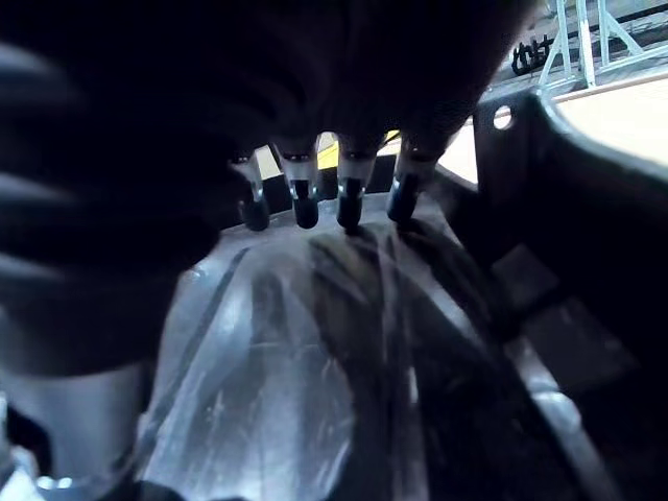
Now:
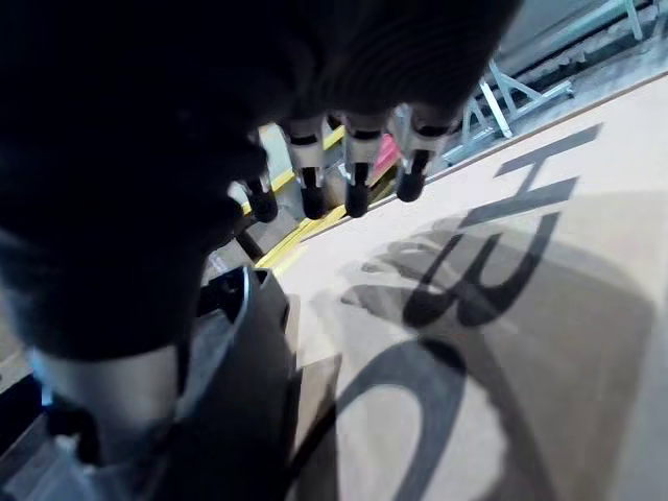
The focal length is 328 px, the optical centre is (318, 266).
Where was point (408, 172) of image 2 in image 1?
on the gripper
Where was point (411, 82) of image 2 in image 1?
on the gripper
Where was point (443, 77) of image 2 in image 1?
on the gripper
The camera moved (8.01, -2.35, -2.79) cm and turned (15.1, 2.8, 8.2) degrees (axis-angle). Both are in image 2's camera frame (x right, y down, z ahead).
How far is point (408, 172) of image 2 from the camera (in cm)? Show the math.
Match in image 1: it moves with the camera, so can't triangulate
Depth: about 12.8 cm
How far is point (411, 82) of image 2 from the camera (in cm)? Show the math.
Match in image 1: it moves with the camera, so can't triangulate
Depth: about 7.0 cm
